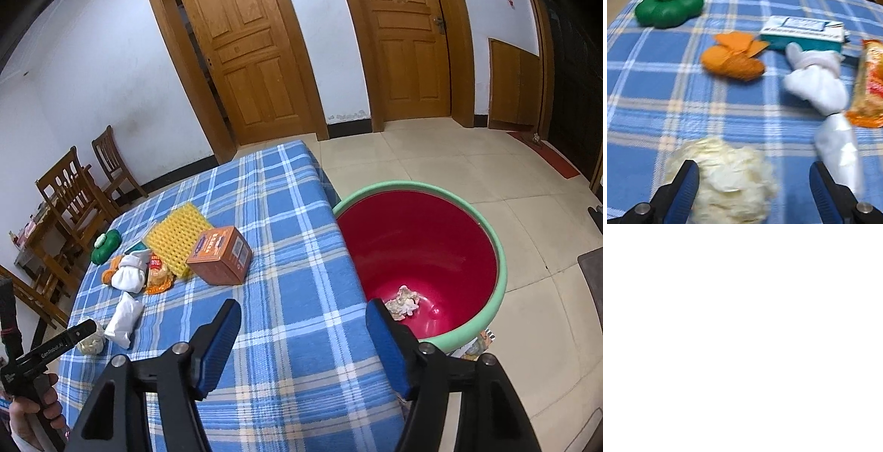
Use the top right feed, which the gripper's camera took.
Measured in 3D, the distance from the white plastic bag at (839,154) to the orange snack wrapper at (874,85) is 0.093 m.
The segment joining the blue checked tablecloth at (622,99) and the crumpled pale paper wad at (729,186) has a length of 0.145 m.
Taking depth into account, point (872,177) and point (644,99) are 0.216 m apart.
The camera sees point (709,3) at a depth of 0.299 m.
Out of the white plastic bag at (839,154) and the crumpled pale paper wad at (729,186), the one further from the camera is the white plastic bag.
